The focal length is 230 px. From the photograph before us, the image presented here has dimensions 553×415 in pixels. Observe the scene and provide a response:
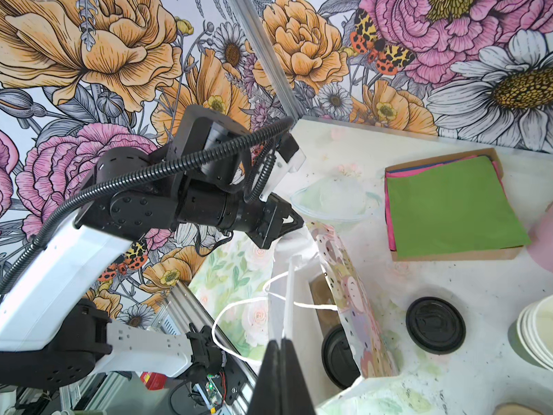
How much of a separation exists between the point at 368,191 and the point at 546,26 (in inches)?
14.87

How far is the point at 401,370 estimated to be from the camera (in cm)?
42.2

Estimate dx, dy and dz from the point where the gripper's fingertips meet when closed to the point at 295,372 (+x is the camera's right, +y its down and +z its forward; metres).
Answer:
(0.006, -0.006, -0.020)

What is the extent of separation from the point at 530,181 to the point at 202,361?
30.03 inches

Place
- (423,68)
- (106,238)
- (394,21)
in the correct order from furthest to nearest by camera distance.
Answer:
(423,68) → (394,21) → (106,238)

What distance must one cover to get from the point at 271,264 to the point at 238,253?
0.428ft

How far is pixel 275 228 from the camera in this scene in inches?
12.27

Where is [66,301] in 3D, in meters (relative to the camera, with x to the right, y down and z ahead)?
(-0.232, 0.098, 0.255)

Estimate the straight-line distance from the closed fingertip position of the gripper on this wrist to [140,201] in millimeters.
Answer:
197

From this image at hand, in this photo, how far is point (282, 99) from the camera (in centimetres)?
87.8

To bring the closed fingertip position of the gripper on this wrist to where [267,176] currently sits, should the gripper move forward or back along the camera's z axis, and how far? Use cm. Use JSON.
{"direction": "forward", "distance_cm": 17.2}

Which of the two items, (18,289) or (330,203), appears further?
(330,203)

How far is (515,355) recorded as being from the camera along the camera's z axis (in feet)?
1.191

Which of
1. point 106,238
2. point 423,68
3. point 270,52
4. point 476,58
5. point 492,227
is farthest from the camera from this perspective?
point 270,52

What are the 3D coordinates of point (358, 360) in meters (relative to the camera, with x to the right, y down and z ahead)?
(0.095, 0.165, 0.257)

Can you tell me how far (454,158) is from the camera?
51.2 cm

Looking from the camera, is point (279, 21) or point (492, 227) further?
point (279, 21)

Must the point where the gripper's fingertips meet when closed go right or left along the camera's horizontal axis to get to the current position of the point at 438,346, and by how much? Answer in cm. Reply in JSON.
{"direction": "right", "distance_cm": 27.3}

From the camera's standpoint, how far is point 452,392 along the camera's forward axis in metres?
0.377

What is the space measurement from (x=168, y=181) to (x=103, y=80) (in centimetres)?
44.5

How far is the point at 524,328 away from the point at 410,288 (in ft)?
0.632

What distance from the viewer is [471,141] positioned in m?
0.576

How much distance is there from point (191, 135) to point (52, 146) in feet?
1.554

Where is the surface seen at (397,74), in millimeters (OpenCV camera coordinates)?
(289, -293, 564)

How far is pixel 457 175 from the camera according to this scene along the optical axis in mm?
491

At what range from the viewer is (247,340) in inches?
23.34
